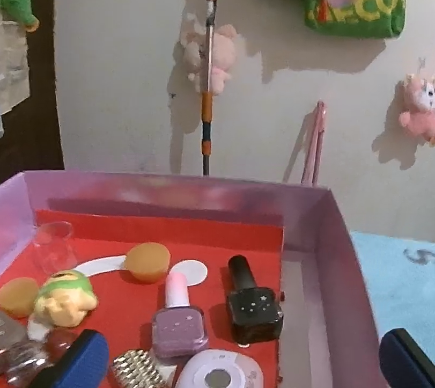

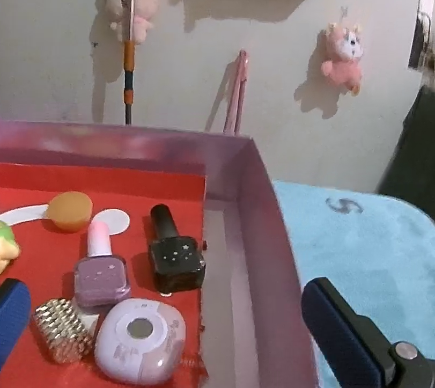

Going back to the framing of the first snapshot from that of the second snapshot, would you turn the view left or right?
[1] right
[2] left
[2] left
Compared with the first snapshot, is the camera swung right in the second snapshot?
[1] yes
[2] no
[1] yes
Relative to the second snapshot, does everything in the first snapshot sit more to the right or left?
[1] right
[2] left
[1] right
